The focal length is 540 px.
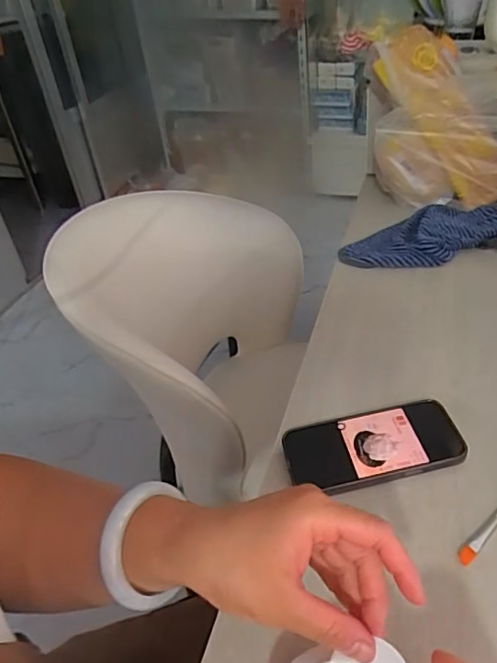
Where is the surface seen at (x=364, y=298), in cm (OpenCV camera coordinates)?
(15.1, -4.0, 68.5)

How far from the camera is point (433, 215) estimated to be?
0.773 metres

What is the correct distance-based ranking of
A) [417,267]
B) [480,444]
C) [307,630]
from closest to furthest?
[307,630] → [480,444] → [417,267]

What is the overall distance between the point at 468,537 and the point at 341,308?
0.334m

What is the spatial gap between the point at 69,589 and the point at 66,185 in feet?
8.052

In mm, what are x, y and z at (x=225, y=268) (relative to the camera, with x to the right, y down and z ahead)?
(-37, -116, 1053)

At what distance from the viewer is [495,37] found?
0.850 metres

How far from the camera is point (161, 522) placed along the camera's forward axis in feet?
1.074

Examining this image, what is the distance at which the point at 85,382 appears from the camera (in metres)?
1.760

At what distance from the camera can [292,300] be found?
1.095 m

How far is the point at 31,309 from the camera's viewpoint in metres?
2.024

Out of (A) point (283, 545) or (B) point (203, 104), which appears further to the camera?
(B) point (203, 104)

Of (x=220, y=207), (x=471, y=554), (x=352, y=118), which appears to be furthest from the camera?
(x=352, y=118)

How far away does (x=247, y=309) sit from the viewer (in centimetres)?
110.1

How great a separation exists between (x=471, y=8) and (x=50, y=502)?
3.821 ft

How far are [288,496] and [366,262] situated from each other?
49.0 centimetres

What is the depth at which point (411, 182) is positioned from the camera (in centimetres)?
83.5

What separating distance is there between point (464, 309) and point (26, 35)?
245.2cm

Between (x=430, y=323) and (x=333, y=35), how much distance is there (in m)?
2.149

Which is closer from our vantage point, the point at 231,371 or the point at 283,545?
the point at 283,545

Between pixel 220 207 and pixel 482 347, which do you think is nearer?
pixel 482 347

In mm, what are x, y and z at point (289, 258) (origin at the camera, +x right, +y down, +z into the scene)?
(84, -136, 1043)

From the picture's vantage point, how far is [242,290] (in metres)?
1.082
